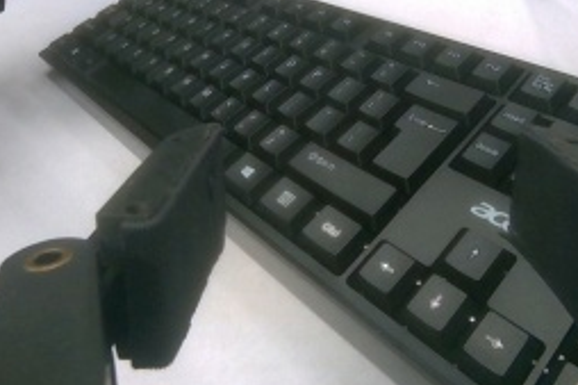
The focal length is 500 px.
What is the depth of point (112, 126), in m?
0.279
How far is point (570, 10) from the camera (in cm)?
26.2
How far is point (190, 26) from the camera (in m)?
0.301
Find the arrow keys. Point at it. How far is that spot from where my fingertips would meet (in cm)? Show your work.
Where the fingertips would meet: pixel (363, 152), depth ≈ 11.2 cm
Arrow keys: pixel (435, 288), depth ≈ 14.7 cm
Forward = object depth - fingertip depth = 14.7 - 11.2 = 3.5 cm
Right of the fingertips ≈ 2.4 cm
Down from the fingertips ≈ 4.3 cm
Distance = sqrt(forward^2 + right^2 + down^2) = sqrt(3.5^2 + 2.4^2 + 4.3^2) = 6.0 cm
